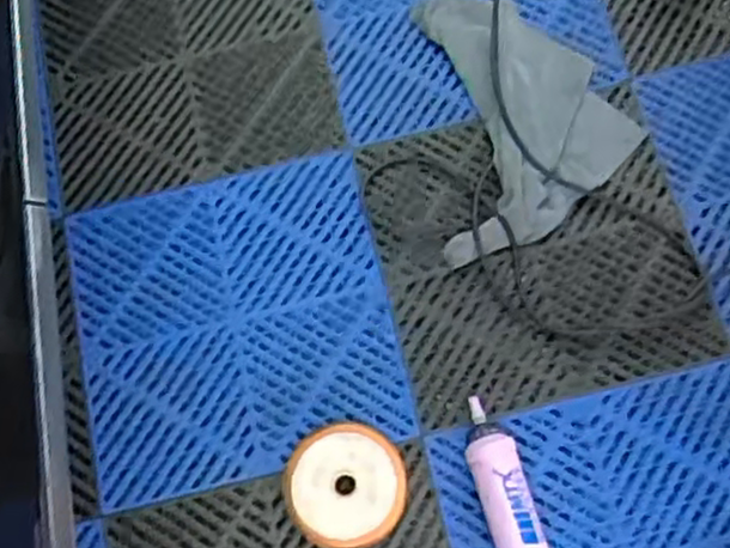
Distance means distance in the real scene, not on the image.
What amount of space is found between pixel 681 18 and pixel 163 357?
85.1 cm

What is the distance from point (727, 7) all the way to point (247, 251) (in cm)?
75.3

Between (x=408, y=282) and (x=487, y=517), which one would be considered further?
(x=408, y=282)

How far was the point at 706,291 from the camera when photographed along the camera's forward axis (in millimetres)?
1101

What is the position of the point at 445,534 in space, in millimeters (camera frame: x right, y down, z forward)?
(97, 311, 1058)

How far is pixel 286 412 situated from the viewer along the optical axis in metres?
1.11

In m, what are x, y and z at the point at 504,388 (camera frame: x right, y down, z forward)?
(0.174, 0.142, 1.096)

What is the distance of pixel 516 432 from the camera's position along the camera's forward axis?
1079mm

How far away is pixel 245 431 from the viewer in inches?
43.65

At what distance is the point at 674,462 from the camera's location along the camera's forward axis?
1.05 m

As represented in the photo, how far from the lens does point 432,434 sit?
1.09 meters

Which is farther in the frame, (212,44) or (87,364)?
(212,44)

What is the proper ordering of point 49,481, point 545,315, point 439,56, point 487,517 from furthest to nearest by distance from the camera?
point 439,56 → point 545,315 → point 487,517 → point 49,481

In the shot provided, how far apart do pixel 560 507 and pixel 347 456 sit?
262 mm

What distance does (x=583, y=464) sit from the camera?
1064 millimetres

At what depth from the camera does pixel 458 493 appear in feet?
3.51

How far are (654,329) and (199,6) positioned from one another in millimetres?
802

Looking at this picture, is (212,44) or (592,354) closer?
(592,354)

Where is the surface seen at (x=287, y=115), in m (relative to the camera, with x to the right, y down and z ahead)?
(-0.109, -0.224, 1.238)

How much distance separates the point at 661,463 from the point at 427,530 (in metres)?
0.29

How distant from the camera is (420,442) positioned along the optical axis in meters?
1.09

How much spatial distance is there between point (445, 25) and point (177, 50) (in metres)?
0.40

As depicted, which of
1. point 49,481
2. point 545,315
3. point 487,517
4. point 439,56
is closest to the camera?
point 49,481
